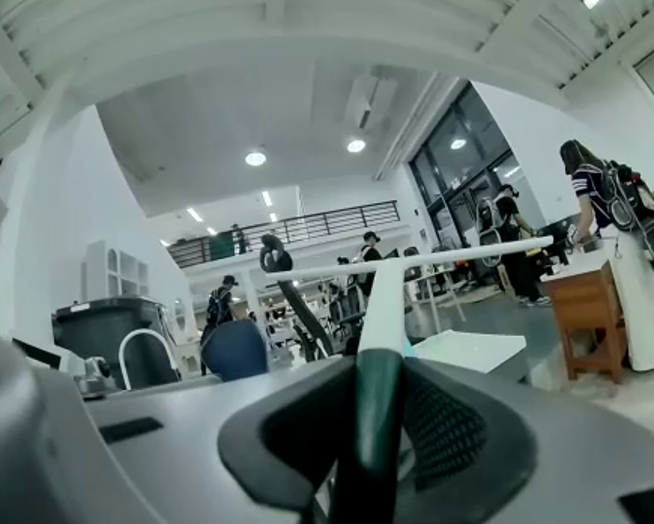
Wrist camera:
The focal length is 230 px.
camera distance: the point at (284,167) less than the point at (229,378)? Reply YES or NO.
NO.
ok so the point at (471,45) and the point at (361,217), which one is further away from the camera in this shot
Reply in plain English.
My answer is the point at (361,217).
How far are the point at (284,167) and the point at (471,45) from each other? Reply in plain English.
Close to 6.03 metres.
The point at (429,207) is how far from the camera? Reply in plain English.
It's 6.00 metres away.
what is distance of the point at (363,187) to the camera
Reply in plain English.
It's about 7.36 metres away.
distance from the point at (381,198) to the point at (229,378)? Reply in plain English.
It's about 7.04 metres.
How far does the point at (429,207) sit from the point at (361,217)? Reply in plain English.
That's roughly 2.16 metres.
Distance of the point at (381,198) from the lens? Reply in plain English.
I'd say 7.32 metres.
